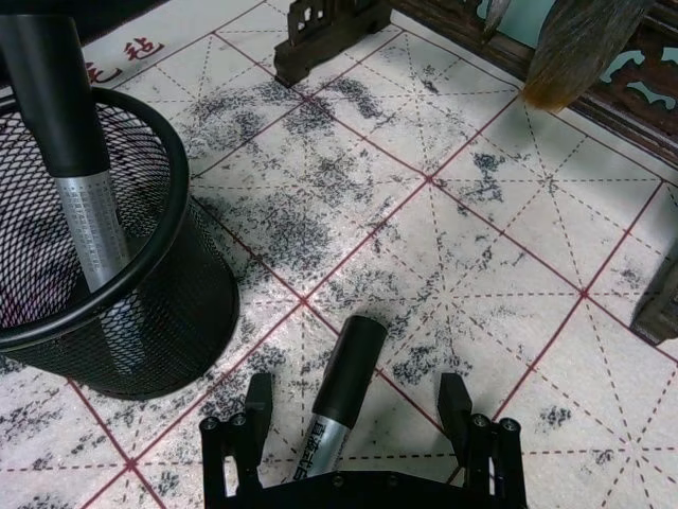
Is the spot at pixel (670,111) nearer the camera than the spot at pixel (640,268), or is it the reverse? The spot at pixel (670,111)
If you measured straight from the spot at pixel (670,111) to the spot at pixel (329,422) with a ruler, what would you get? 19.1 cm
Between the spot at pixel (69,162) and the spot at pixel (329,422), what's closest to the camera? The spot at pixel (69,162)
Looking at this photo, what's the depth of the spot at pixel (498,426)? 13.4 cm
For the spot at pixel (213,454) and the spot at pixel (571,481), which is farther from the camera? The spot at pixel (571,481)
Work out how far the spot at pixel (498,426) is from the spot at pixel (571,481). 6.8 cm
